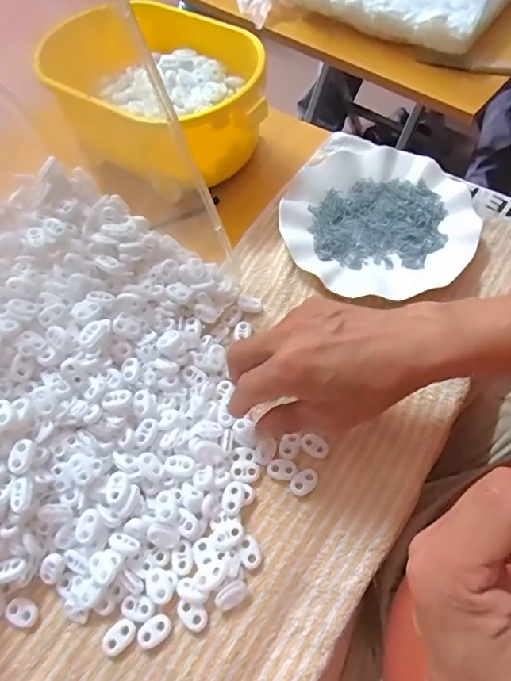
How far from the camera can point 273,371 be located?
282 mm

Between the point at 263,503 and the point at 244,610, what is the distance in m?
0.07

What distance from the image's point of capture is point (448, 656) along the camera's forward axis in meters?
0.17

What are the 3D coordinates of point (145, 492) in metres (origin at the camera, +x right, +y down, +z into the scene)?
(-0.080, 0.110, 0.340)

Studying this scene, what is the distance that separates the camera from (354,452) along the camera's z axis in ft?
1.16

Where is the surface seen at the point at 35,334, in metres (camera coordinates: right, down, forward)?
(-0.162, -0.005, 0.346)

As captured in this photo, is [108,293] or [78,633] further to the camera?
[108,293]

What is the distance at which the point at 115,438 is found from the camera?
1.137 feet

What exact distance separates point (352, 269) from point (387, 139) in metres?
0.94

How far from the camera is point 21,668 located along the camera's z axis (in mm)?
306

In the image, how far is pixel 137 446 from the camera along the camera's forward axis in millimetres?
344

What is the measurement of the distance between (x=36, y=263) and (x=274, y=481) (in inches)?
9.94

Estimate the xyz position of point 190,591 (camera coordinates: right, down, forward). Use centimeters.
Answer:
(-4.3, 16.7, 31.1)

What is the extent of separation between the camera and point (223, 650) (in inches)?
11.92

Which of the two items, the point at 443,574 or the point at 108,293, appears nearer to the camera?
the point at 443,574

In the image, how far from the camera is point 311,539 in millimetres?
329

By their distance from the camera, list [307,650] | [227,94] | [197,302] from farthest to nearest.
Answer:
[227,94] → [197,302] → [307,650]

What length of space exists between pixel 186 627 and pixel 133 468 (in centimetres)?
10.9

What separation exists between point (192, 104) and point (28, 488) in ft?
1.25

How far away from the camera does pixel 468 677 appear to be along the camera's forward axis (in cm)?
16.8

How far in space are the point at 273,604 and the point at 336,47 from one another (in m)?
0.66

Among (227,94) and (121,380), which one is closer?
(121,380)

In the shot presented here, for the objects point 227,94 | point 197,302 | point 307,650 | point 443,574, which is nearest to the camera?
point 443,574
